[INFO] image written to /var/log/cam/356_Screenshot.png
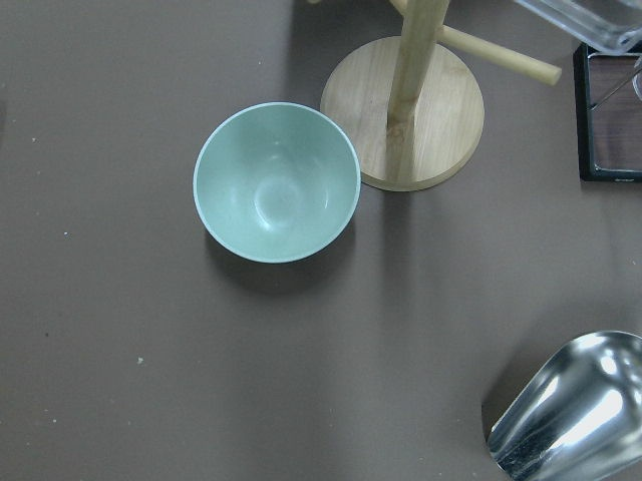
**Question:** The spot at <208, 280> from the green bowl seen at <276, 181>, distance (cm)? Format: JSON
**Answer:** {"result_cm": 10.7}

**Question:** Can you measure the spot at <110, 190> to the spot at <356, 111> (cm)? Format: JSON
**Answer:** {"result_cm": 24.1}

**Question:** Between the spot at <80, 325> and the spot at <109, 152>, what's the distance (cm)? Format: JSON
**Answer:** {"result_cm": 16.2}

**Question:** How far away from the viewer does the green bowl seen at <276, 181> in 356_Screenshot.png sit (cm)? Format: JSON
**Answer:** {"result_cm": 41.8}

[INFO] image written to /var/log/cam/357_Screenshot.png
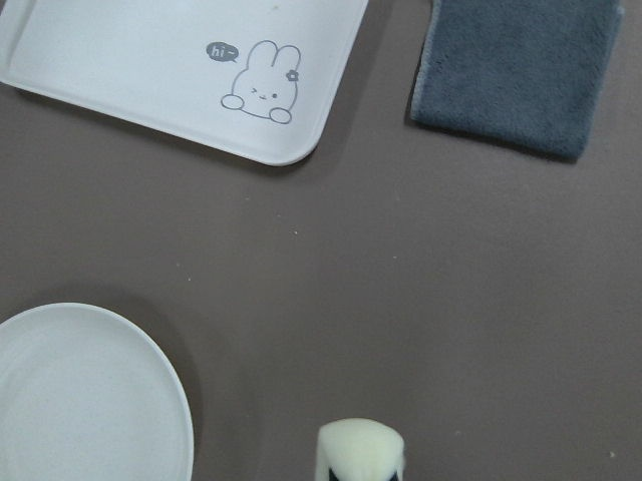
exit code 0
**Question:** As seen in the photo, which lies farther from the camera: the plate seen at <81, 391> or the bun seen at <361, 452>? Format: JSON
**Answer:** {"result": "plate"}

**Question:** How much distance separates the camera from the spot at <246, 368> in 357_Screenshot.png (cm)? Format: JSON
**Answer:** {"result_cm": 33.4}

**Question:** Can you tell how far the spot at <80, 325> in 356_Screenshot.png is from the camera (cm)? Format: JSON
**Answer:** {"result_cm": 41.2}

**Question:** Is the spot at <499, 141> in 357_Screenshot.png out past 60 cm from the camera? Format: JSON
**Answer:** {"result": false}

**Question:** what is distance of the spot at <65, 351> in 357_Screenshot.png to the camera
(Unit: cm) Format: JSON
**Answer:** {"result_cm": 35.3}

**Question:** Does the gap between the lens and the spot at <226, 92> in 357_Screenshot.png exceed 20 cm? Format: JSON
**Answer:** {"result": true}

